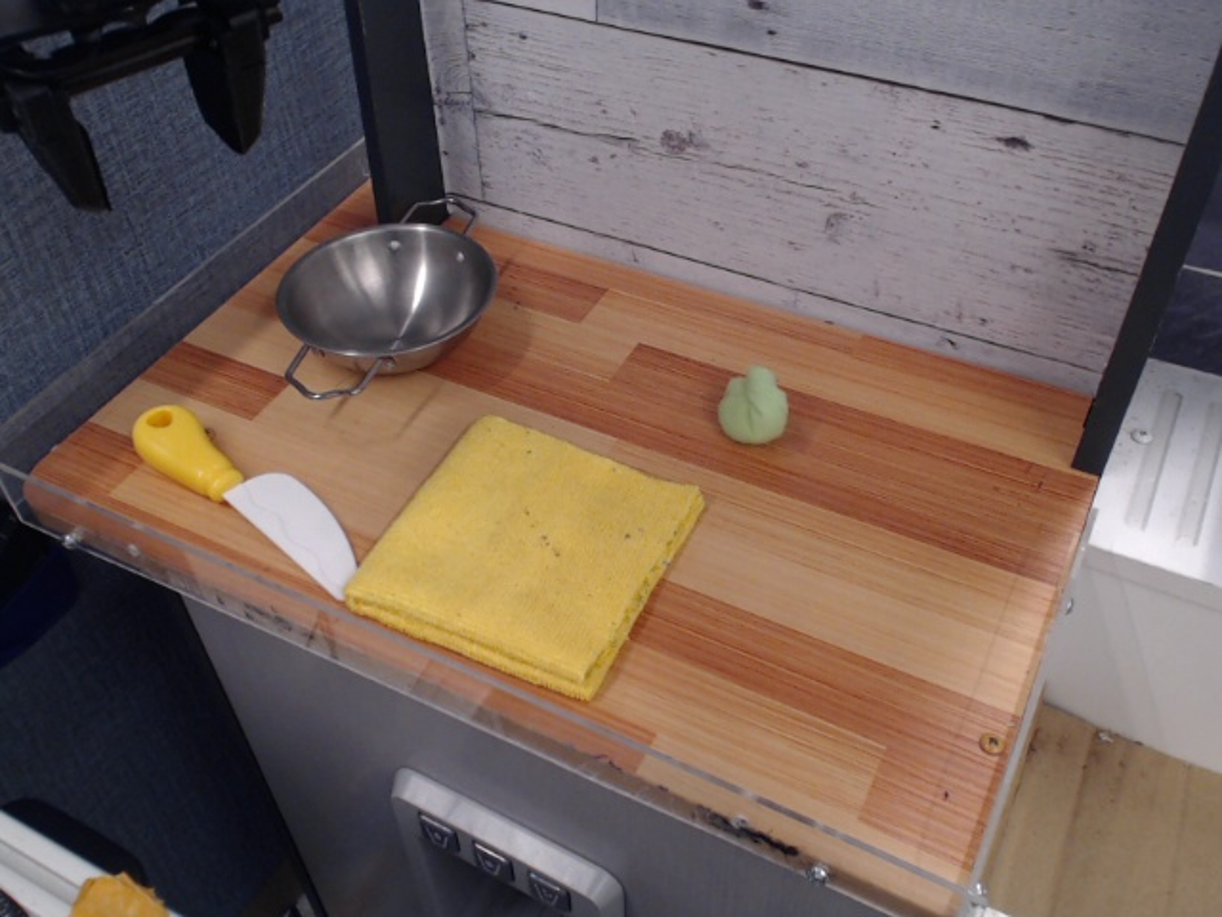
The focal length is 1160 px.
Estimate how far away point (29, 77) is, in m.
0.336
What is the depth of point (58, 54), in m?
0.349
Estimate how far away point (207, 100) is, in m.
0.400
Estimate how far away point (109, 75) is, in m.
0.356
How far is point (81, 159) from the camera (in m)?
0.358
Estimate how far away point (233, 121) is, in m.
0.390
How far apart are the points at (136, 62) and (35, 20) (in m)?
0.034
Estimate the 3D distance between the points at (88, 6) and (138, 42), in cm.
2.6
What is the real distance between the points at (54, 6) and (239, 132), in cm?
7.1
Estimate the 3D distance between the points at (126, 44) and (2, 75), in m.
0.038
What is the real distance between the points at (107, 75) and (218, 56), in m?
0.035
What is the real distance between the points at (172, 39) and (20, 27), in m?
0.047
